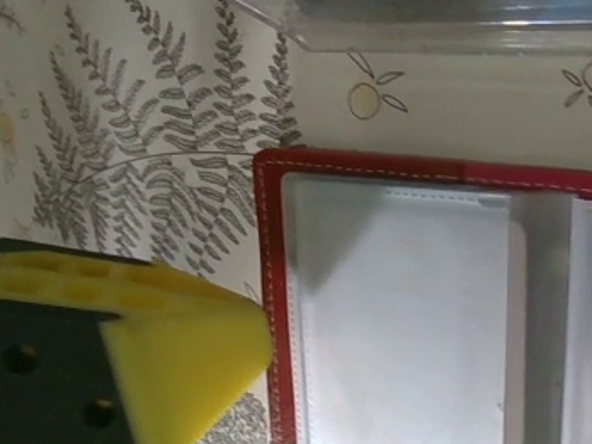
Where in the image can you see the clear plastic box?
(387, 14)

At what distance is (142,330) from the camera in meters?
0.129

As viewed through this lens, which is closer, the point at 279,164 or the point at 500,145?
the point at 500,145

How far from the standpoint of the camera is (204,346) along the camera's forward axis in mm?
140

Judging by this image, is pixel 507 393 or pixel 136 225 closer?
pixel 507 393

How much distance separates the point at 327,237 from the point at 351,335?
0.025 metres

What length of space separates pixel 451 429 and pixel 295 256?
0.059m

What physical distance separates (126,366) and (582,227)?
3.51 inches

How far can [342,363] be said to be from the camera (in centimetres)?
16.5

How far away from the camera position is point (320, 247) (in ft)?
0.541

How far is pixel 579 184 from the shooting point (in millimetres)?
115

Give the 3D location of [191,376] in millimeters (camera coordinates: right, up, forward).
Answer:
(-21, -32, 138)

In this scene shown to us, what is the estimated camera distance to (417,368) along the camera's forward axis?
0.483 ft

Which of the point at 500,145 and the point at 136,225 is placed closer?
the point at 500,145

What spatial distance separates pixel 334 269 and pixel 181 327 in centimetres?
4.3

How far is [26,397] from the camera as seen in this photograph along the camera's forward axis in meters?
0.128

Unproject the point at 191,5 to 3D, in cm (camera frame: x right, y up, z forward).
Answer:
(-2.7, 5.6, 18.2)

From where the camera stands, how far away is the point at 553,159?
119 mm
